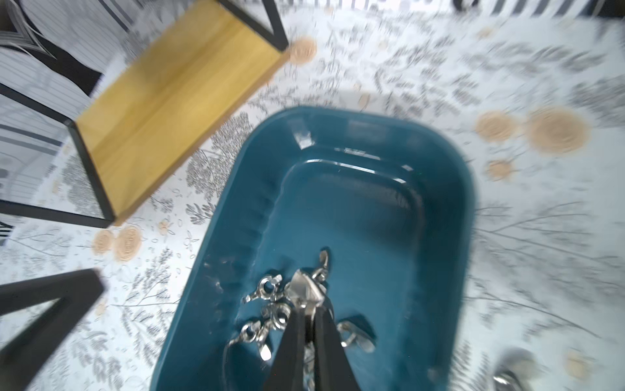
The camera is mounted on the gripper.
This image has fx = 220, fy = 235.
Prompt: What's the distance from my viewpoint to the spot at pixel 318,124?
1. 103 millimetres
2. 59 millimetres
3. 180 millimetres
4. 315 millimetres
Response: 3. 180 millimetres

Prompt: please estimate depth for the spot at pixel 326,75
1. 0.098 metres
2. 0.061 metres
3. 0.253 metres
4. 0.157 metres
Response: 3. 0.253 metres

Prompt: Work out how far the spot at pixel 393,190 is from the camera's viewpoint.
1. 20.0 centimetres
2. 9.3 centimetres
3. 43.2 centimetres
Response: 1. 20.0 centimetres

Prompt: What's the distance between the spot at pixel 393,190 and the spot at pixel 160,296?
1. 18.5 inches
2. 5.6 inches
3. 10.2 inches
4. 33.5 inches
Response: 3. 10.2 inches

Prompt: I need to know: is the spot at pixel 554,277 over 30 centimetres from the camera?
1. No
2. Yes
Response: 1. No

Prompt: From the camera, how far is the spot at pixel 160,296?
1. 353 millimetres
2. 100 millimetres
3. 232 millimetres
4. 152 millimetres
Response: 3. 232 millimetres

